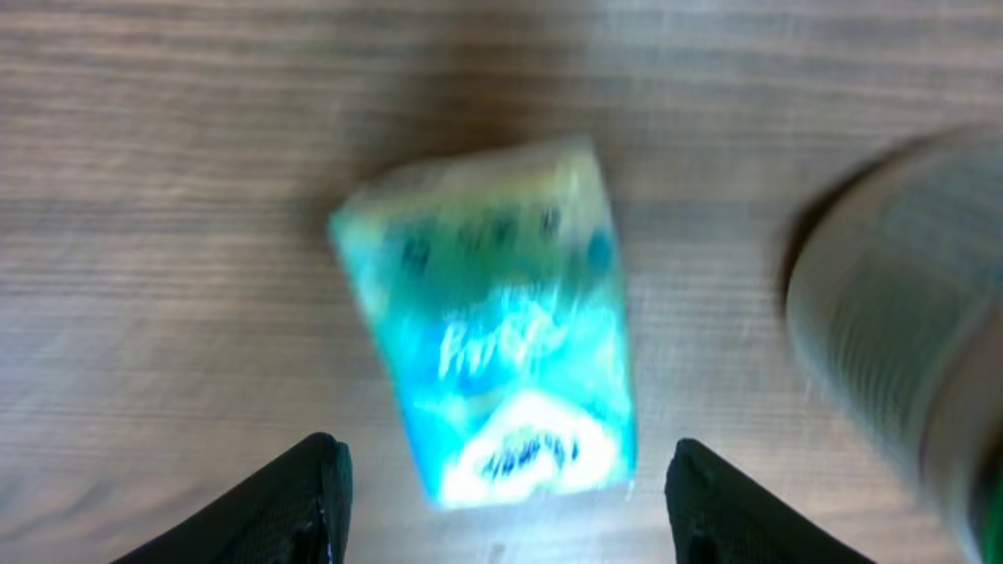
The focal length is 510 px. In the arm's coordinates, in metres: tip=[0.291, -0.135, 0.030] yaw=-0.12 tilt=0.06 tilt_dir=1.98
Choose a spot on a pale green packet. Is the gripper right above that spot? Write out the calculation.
Pale green packet: pixel (475, 240)
Where the gripper would land: (500, 425)
Gap right in the image ≈ -0.005 m
Gap up in the image ≈ 0.040 m
Image right, in the arm's axes = (cos(yaw), sin(yaw)) = (cos(-0.12), sin(-0.12)) = (0.993, -0.120)
Image up, in the arm's axes = (-sin(yaw), cos(yaw)) = (0.120, 0.993)
Move = gap right * image right + gap up * image up = -0.005 * (0.993, -0.120) + 0.040 * (0.120, 0.993) = (0.000, 0.040) m
New position = tip + move = (0.291, -0.135) + (0.000, 0.040) = (0.291, -0.095) m
Distance to move = sqrt(0.000^2 + 0.040^2) = 0.040 m
Lined up (within 0.02 m)? 0.040 >= 0.02, so no
